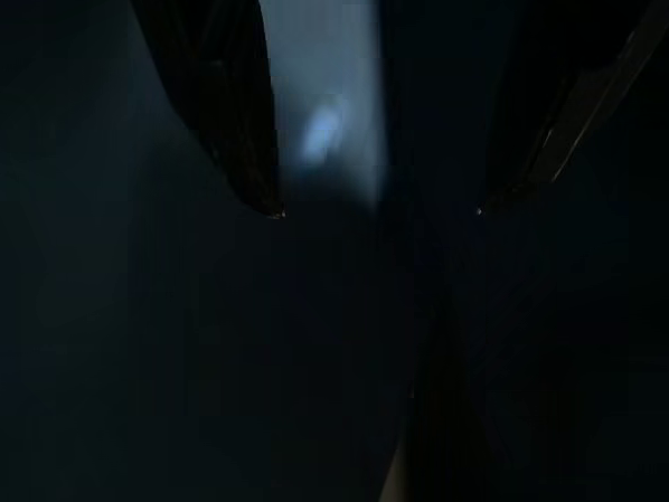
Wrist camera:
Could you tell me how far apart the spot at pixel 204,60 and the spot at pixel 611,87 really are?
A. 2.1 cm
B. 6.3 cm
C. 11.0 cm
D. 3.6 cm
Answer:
B
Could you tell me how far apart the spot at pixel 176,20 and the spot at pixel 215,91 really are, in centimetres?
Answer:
1.1 cm
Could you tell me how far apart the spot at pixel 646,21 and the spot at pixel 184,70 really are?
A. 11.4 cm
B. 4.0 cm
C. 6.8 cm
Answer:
C
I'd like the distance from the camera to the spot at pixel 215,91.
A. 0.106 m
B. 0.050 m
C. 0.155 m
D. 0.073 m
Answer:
D
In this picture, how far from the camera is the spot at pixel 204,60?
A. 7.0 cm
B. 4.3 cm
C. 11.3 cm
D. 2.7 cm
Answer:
A
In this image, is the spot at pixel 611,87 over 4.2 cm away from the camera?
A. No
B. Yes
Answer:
B
